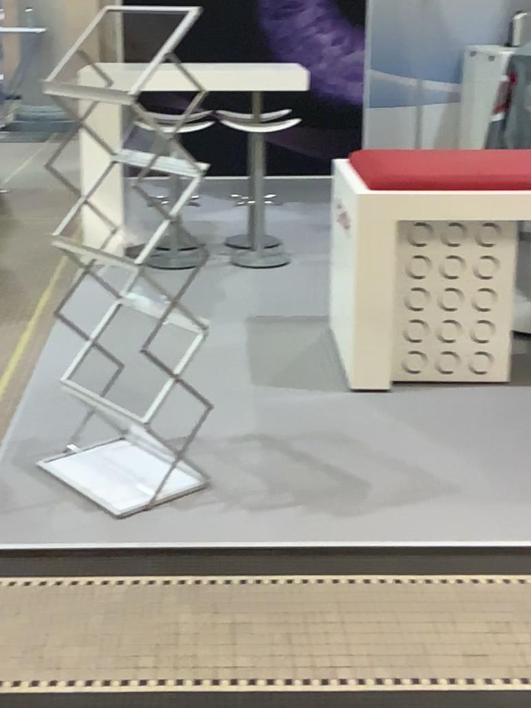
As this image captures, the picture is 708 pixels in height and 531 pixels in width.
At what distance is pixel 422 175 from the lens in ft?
13.4

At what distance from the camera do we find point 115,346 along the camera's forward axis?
369cm

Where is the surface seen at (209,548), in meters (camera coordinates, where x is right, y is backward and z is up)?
(-0.15, -3.05, -0.52)

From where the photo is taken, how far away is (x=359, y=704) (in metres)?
2.43

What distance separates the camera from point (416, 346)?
4234 mm

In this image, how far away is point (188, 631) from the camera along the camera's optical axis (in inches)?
105

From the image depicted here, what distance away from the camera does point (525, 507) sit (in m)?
3.30

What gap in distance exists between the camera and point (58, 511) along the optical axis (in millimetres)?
3228

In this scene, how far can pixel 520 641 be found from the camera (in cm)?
267

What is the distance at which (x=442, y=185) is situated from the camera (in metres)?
4.01

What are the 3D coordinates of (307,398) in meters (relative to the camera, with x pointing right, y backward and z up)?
(0.15, -4.08, -0.16)

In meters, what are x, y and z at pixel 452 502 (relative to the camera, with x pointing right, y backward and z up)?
(0.55, -3.34, -0.43)
